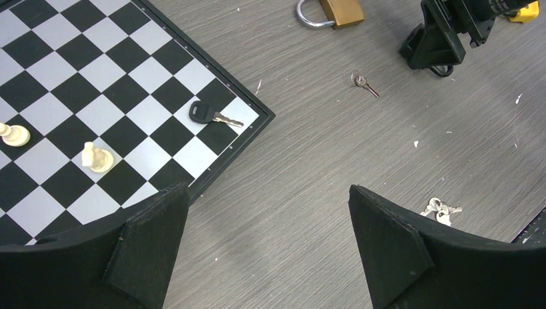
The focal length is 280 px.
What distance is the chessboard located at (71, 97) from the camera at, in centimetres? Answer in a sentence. The estimated depth of the chessboard located at (71, 97) from the camera is 30.1 cm.
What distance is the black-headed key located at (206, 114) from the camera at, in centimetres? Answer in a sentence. The estimated depth of the black-headed key located at (206, 114) from the camera is 32.1 cm.
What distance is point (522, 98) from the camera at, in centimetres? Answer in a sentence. The estimated depth of point (522, 98) from the camera is 47.2 cm.
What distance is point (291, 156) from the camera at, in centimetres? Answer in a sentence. The estimated depth of point (291, 156) from the camera is 35.9 cm.
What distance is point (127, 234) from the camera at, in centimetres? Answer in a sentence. The estimated depth of point (127, 234) from the camera is 8.6 cm.
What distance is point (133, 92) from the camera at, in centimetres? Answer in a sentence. The estimated depth of point (133, 92) from the camera is 31.6 cm.
